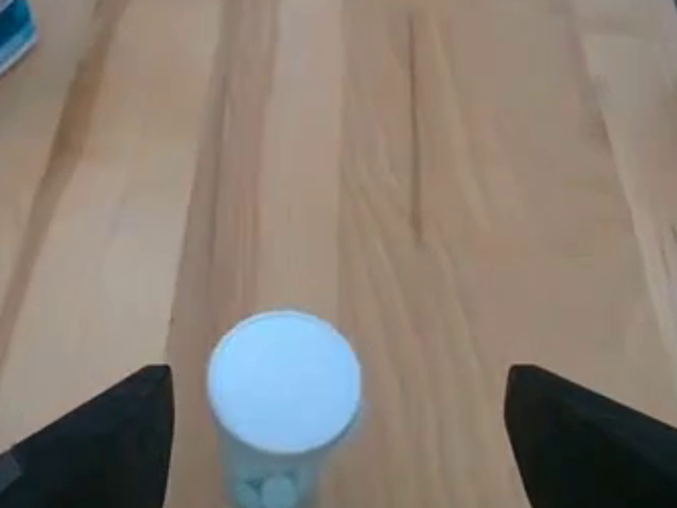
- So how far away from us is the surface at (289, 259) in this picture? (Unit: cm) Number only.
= 19.5
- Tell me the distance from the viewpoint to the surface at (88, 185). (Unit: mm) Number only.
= 199
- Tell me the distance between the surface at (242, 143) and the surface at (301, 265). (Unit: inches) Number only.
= 2.0
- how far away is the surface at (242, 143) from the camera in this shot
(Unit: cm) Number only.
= 21.7
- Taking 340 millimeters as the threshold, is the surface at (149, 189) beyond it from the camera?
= no
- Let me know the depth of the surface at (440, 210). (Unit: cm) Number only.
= 21.3
